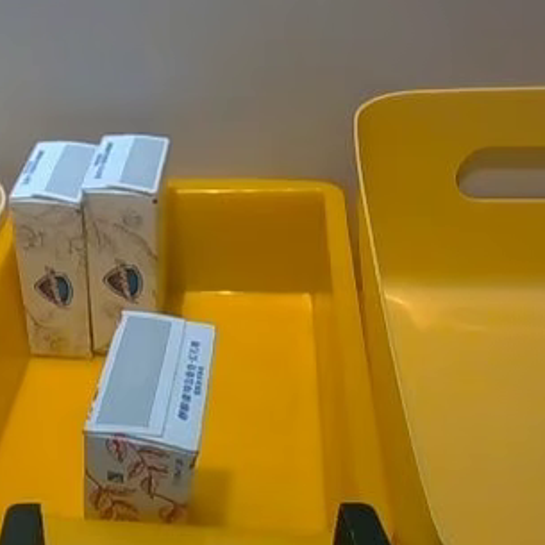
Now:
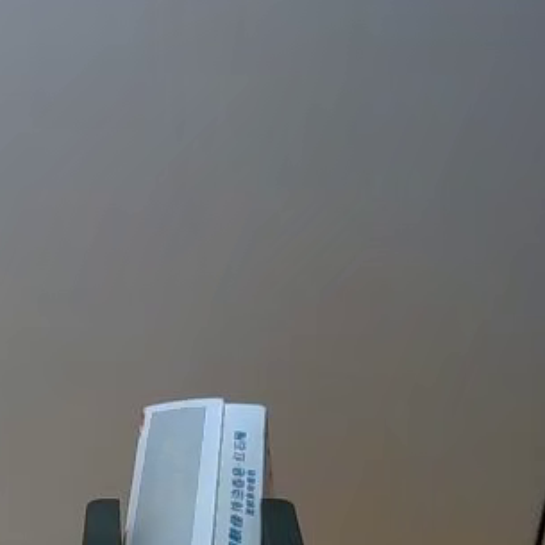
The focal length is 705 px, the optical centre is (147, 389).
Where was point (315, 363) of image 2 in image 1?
out of view
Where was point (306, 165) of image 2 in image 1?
out of view
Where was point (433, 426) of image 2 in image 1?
out of view
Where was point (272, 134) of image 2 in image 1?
out of view
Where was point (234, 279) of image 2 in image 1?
out of view
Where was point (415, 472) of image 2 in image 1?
out of view
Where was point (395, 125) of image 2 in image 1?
out of view
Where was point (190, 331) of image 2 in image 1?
out of view
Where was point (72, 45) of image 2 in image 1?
out of view
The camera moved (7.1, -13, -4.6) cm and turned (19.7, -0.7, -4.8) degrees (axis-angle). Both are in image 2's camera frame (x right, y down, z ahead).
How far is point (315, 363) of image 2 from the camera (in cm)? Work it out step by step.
Match in image 1: out of view, so can't triangulate
Depth by eye ≈ 36.1 cm
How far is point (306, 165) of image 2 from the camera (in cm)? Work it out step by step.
Match in image 1: out of view, so can't triangulate
Depth by eye ≈ 32.1 cm
